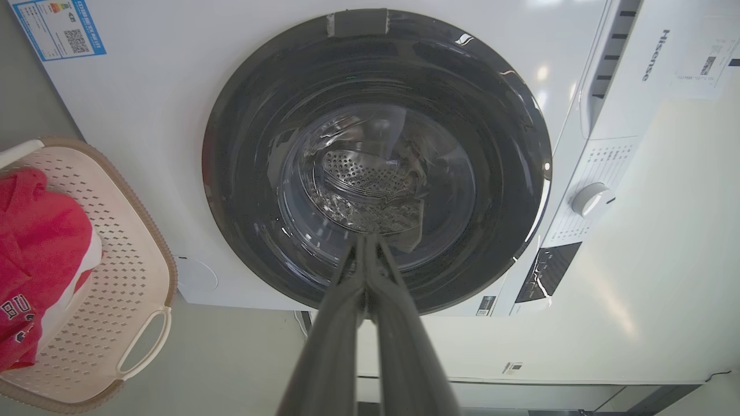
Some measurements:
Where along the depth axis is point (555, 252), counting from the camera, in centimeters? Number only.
48.6
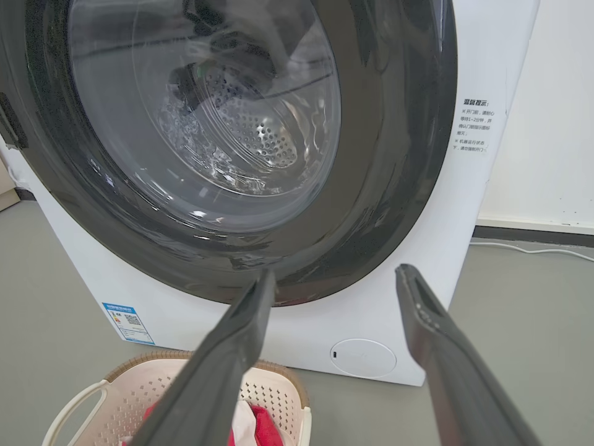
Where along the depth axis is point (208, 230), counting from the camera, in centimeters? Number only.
39.8
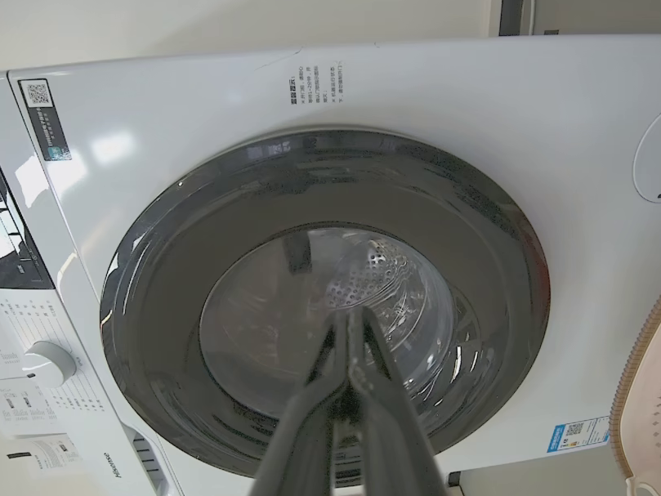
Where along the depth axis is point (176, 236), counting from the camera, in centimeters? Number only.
34.8
